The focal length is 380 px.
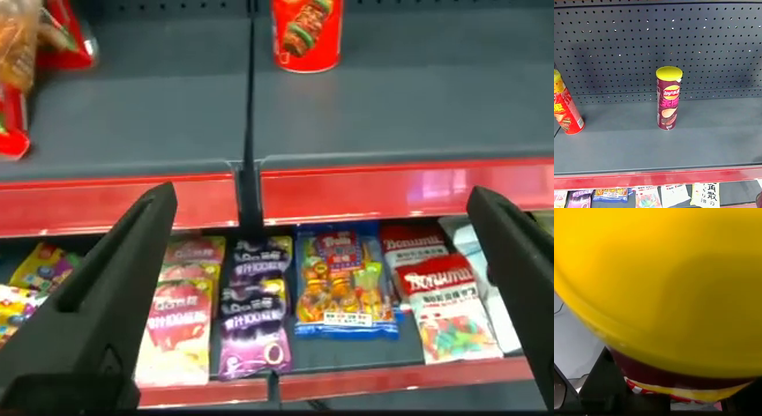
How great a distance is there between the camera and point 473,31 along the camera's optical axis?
0.42 m

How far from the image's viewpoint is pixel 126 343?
8.7 cm

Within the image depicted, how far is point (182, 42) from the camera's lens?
16.93 inches

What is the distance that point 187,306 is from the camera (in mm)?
614

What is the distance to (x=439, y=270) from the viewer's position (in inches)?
24.67

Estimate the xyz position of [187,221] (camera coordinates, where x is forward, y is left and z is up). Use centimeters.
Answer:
(27.9, 6.4, -1.0)

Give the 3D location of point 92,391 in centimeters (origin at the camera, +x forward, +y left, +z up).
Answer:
(6.3, 3.0, -3.0)

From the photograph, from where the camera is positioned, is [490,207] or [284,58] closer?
[490,207]

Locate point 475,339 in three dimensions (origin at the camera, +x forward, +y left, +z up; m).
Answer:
(0.572, -0.314, -0.208)

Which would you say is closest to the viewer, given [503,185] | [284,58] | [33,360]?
[33,360]

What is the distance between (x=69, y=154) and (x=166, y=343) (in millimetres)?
391

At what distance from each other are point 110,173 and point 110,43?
0.24m

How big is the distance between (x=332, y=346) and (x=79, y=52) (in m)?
0.51

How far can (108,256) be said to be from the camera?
93 mm

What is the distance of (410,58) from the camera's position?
1.242ft

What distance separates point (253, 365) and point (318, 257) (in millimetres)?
210

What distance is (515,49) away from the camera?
38.9cm

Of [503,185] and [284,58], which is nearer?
[503,185]

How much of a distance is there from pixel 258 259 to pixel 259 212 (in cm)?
42.2

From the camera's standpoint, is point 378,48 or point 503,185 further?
point 378,48

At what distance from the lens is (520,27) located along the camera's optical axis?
0.43 meters

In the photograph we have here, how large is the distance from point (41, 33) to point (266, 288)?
45.9cm

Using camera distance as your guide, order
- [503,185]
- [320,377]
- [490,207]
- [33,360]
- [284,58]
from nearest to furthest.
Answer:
[33,360], [490,207], [503,185], [284,58], [320,377]
